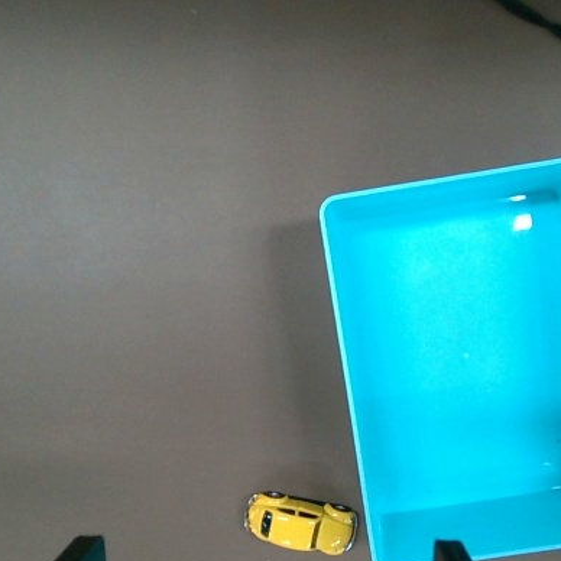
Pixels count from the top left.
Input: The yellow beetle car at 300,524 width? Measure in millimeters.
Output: 50 millimeters
